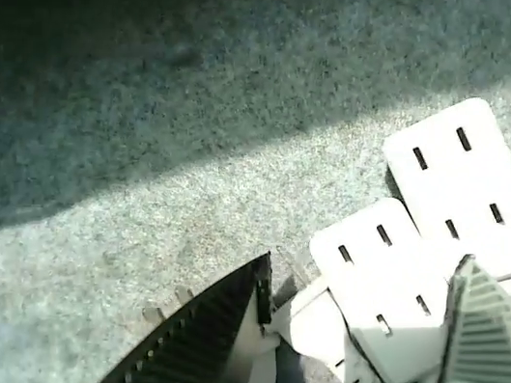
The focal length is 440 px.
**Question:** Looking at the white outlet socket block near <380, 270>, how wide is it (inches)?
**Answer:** around 1.2 in

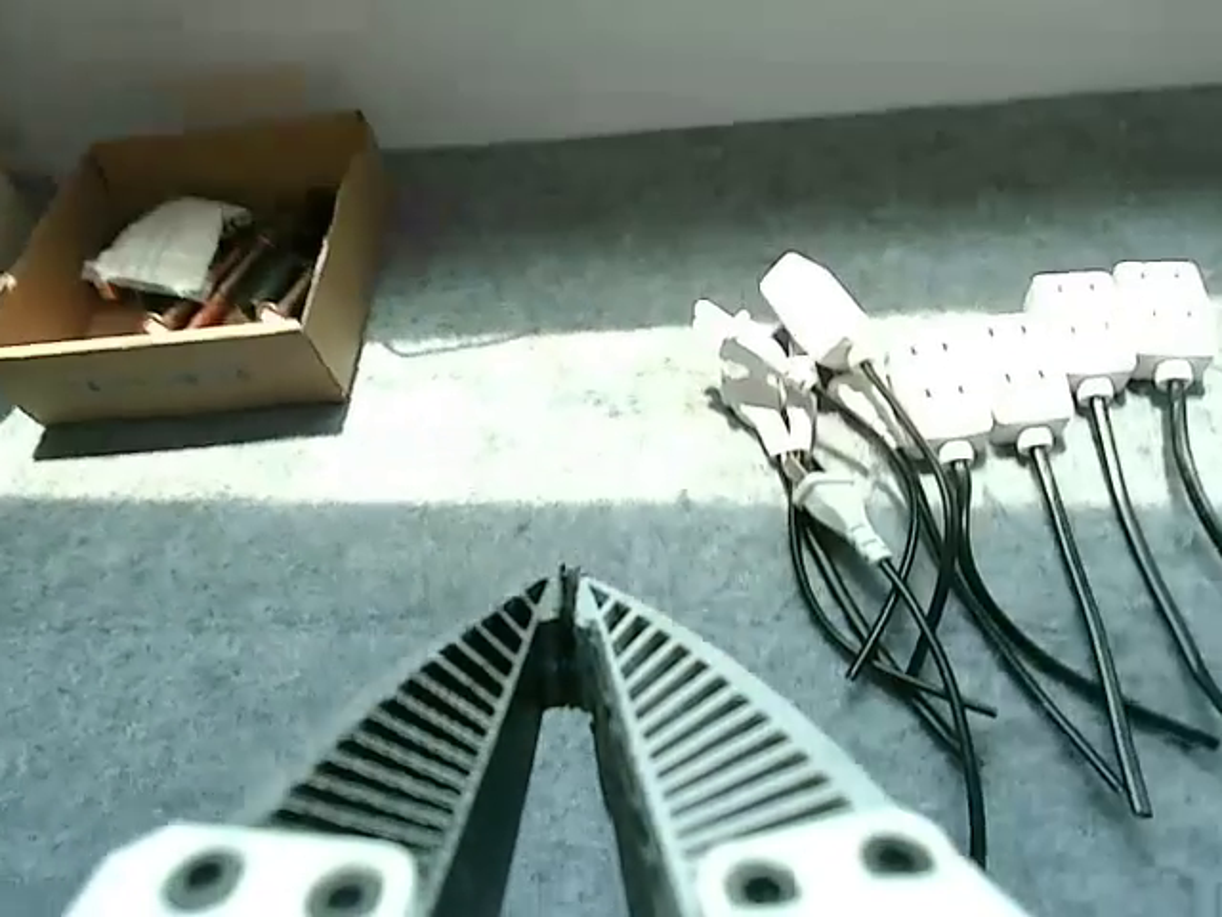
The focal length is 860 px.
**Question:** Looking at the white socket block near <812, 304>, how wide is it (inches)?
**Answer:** around 1.0 in

